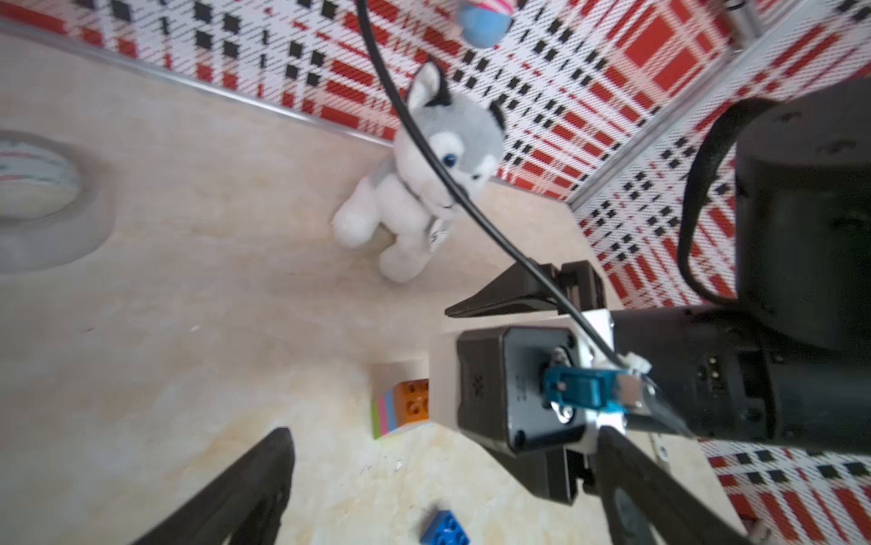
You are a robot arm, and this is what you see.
the husky plush seen at (400,197) forward distance from tips along the tool axis	281 mm
the husky plush seen at (400,197) offset left or right of the gripper	45 mm to the left
